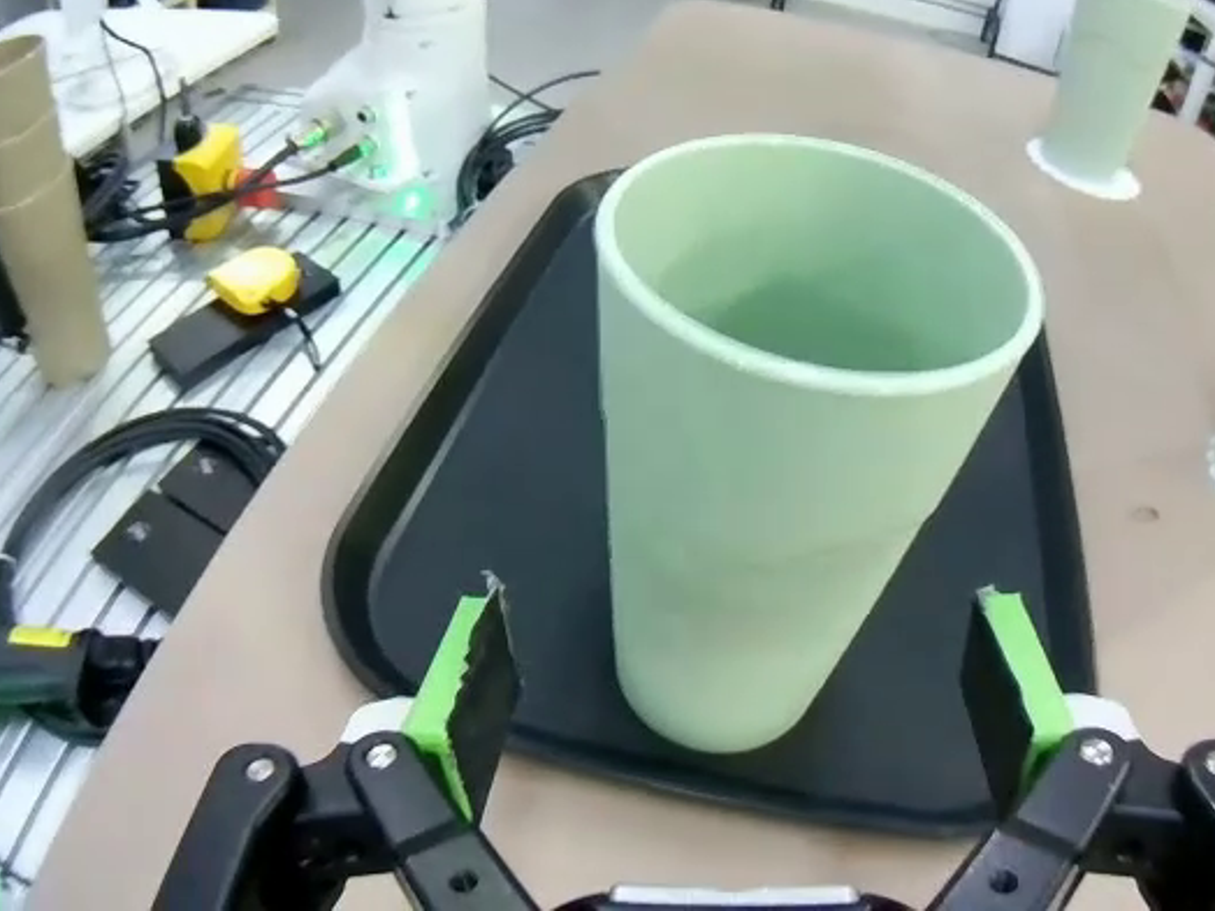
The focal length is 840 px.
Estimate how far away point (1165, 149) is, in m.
0.690
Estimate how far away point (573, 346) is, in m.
0.372
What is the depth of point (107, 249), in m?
0.606
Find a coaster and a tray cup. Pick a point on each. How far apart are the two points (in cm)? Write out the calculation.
Coaster: pixel (1121, 186), depth: about 59.7 cm
Tray cup: pixel (821, 314), depth: about 21.3 cm
Gap across the image: about 31.6 cm
Depth gap = 59.7 - 21.3 = 38.4 cm
Total distance = sqrt(gap across the image^2 + depth gap^2) = sqrt(31.6^2 + 38.4^2) = 49.7 cm
